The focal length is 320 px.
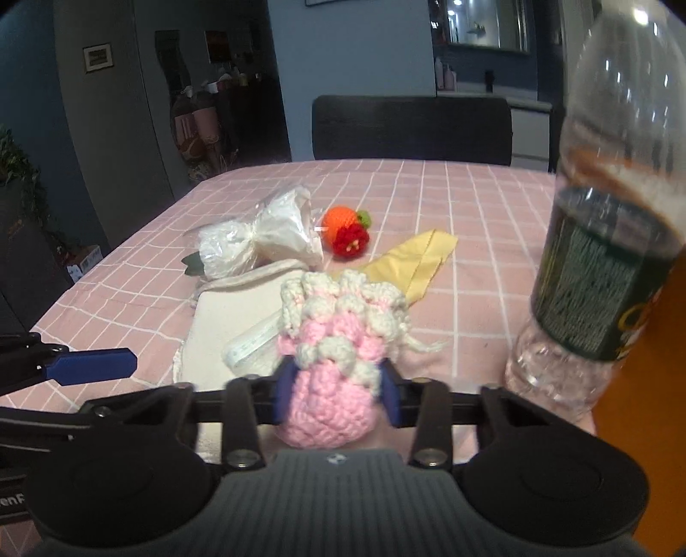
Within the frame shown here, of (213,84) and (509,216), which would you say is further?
(213,84)

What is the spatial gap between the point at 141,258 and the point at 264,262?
21.5 centimetres

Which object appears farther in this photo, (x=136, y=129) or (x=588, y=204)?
(x=136, y=129)

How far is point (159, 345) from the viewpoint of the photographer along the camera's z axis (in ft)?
0.733

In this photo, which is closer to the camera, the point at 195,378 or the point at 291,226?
the point at 195,378

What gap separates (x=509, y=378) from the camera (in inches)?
6.01

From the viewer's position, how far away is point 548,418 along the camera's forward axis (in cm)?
6.5

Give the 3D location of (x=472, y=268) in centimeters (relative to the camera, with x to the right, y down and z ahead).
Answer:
(11.6, -1.8, 26.3)

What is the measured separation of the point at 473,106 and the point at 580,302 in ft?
1.870

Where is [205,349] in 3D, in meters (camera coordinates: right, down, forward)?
(-0.089, 0.041, 0.200)

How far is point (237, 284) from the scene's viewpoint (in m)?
0.231

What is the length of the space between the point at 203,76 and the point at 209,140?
0.769 m

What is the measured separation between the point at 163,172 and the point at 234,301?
102.91 inches

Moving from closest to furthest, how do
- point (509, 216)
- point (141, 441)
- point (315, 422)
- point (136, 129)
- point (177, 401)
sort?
1. point (141, 441)
2. point (177, 401)
3. point (315, 422)
4. point (509, 216)
5. point (136, 129)

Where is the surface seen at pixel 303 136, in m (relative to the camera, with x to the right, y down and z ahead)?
(-0.218, -0.944, 1.833)

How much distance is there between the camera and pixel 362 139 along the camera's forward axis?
0.584 metres

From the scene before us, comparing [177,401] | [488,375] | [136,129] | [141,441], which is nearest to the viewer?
[141,441]

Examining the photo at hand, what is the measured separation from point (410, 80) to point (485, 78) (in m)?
0.769

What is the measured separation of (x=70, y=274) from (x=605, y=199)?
6.359 ft

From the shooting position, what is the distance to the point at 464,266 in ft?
0.878

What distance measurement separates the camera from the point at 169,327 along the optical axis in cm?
23.9

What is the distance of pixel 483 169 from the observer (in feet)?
1.562

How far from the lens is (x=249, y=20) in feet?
9.029
